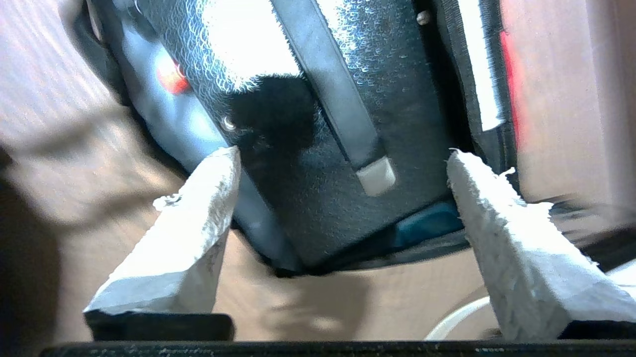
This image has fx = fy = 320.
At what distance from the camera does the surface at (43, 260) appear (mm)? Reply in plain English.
In this image, the depth of the surface at (43, 260) is roughly 362 millimeters.
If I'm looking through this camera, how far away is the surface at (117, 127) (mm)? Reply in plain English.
The surface at (117, 127) has a depth from the camera of 328 millimeters.
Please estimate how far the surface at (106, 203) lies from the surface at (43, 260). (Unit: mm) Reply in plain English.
A straight line from the surface at (106, 203) to the surface at (43, 260) would be 103 millimeters long.
